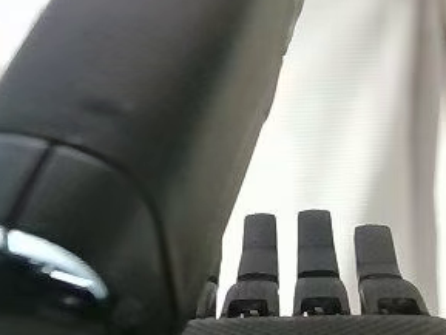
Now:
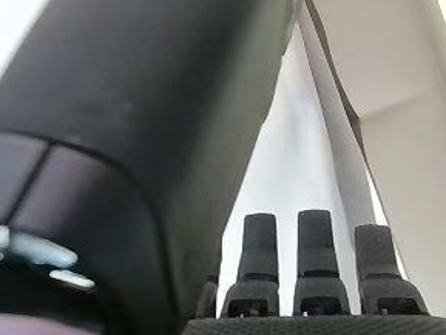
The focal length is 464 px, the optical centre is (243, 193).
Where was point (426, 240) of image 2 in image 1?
out of view
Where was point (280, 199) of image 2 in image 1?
[343, 84]
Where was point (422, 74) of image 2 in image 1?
out of view
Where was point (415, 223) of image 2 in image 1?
out of view
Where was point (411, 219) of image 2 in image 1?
out of view
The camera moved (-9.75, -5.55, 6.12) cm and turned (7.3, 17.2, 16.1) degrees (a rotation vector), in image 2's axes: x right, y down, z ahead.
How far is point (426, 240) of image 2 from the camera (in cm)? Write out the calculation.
Same point in image 1: out of view, so can't triangulate
Depth by eye ≈ 48.8 cm
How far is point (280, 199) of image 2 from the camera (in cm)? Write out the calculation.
Same point in image 1: (343, 84)
Lens distortion: small
Without the rotation = (343, 84) rotated by (-7.3, -17.2, -16.1) degrees = (178, 142)
Disparity in x = 178 − 280 = -102 px
Pixels from centre = 178 − 243 = -65 px
Depth = (focal length × move right − pixels from centre × move ahead) ÷ disparity = (464 × (-9.75) − (-65) × 6.12) ÷ (-102) = (-4524 − (-397.8)) ÷ (-102) = -4126.2 ÷ (-102) = 40.5 cm
